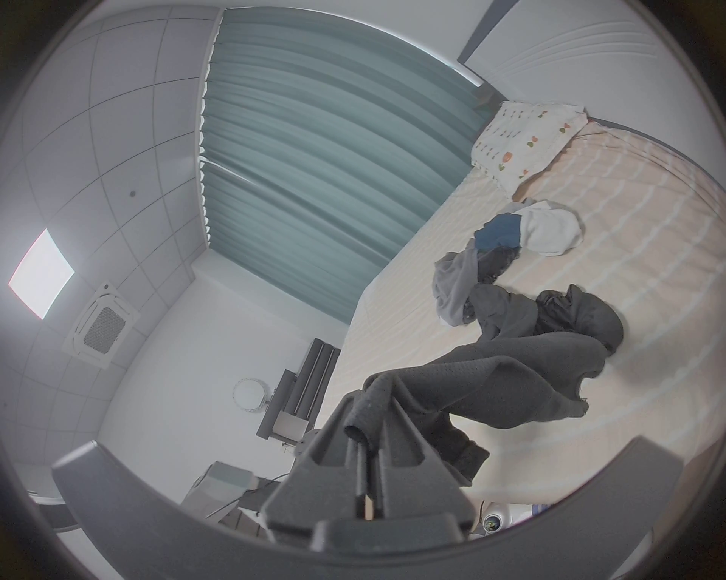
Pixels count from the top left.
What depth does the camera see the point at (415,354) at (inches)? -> approximately 27.7 in
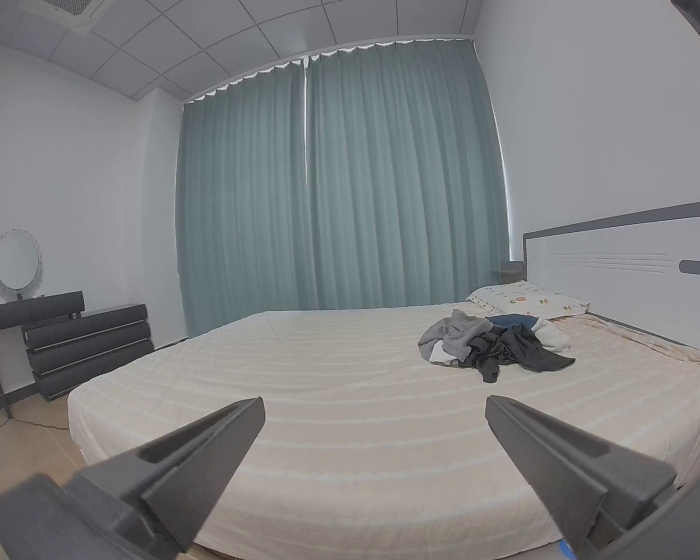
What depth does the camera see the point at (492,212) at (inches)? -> approximately 68.8 in
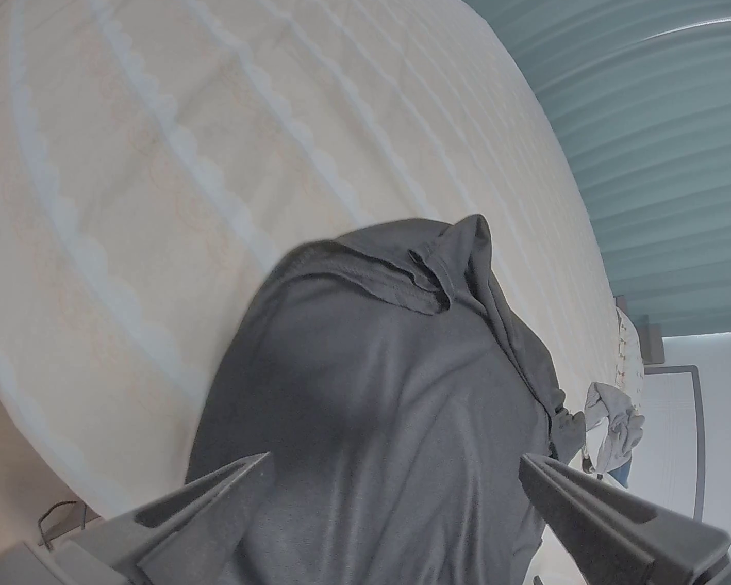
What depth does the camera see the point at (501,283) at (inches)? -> approximately 11.2 in
